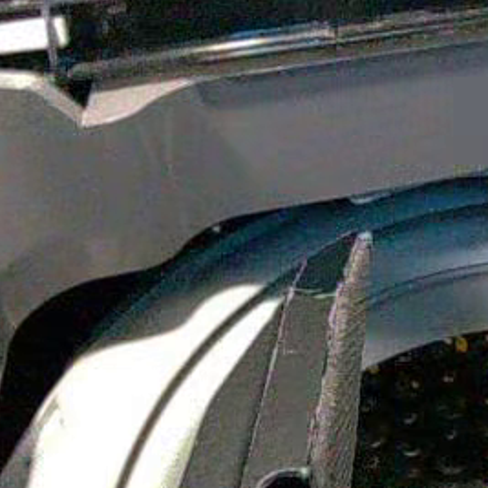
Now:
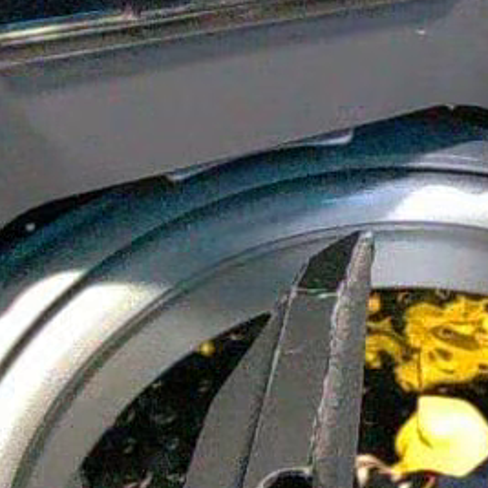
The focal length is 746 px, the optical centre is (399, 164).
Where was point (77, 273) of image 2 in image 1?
[255, 288]
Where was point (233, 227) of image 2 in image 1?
[413, 252]
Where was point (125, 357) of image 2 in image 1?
hidden
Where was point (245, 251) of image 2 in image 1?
[424, 277]
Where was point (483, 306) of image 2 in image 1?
out of view
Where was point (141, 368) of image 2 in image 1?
hidden
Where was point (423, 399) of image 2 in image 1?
out of view
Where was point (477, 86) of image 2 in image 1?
out of view
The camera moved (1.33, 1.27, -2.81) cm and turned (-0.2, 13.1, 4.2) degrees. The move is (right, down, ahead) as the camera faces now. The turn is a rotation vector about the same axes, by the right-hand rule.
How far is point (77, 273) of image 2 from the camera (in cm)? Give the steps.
In image 1: (255, 288)
Lens distortion: small
With the camera's turn undone = (255, 288) rotated by (0.2, -13.1, -4.2) degrees = (77, 312)
Parallax in y = 312 - 273 = 39 px
Pixels from centre = 312 - 164 = 148 px
Depth = (focal length * move down - pixels from centre * move ahead) / parallax = (746 * 1.27 - 148 * (-2.81)) / 39 = (947.42 - (-415.88)) / 39 = 1363.3 / 39 = 35.0 cm
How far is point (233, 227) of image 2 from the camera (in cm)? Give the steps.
In image 1: (413, 252)
Lens distortion: small
With the camera's turn undone = (413, 252) rotated by (0.2, -13.1, -4.2) degrees = (247, 256)
Parallax in y = 256 - 227 = 29 px
Pixels from centre = 256 - 164 = 92 px
Depth = (focal length * move down - pixels from centre * move ahead) / parallax = (746 * 1.27 - 92 * (-2.81)) / 29 = (947.42 - (-258.52)) / 29 = 1205.94 / 29 = 41.6 cm
